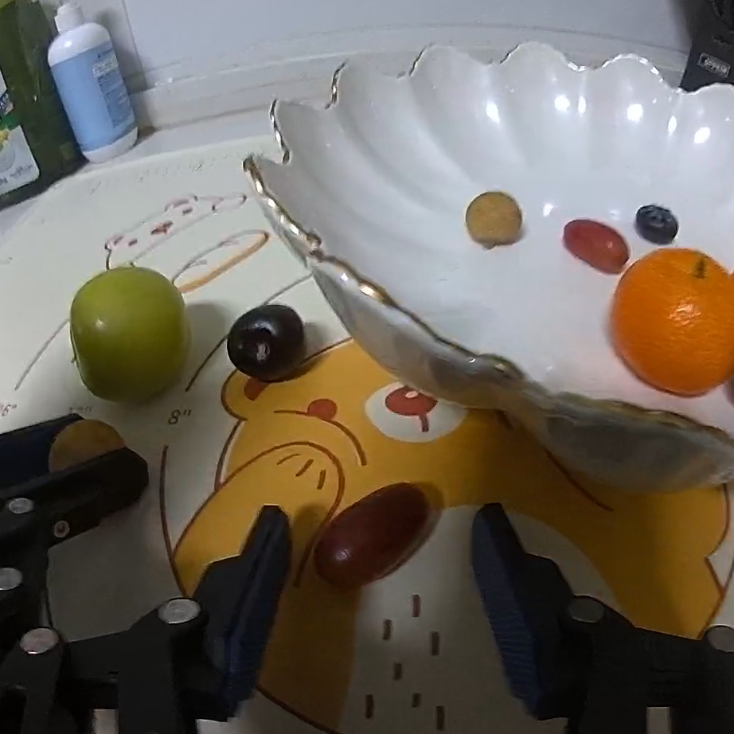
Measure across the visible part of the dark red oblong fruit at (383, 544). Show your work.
True span ~ 2.0 cm
Edge pixels: (356, 502), (399, 568)
Span in the image = sqrt((399 - 356)**2 + (568 - 502)**2) = 79 px
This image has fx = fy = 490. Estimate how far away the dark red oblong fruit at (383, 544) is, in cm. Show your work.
Depth = focal length * true span / span in the image = 490 * 2.0 / 79 = 12.4 cm
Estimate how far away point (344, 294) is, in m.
0.091
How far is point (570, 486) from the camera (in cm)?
13.5
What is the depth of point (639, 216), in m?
0.193
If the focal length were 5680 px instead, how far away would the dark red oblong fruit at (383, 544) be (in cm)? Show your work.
Depth = focal length * true span / span in the image = 5680 * 2.0 / 79 = 143.8 cm
